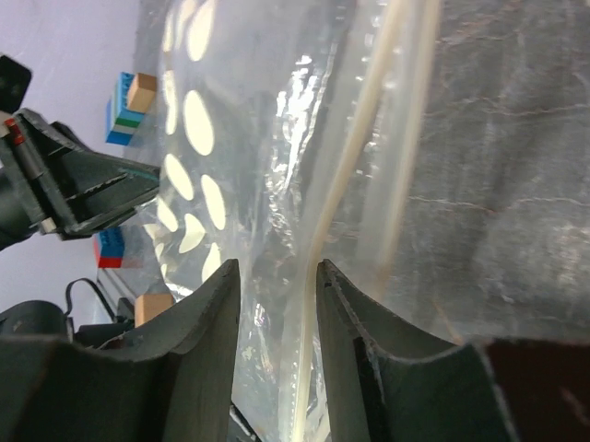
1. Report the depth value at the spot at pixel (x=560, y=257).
0.126 m
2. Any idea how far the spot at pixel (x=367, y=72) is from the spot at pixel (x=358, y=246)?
0.079 m
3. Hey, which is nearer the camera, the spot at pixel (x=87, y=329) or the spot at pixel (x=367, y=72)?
The spot at pixel (x=367, y=72)
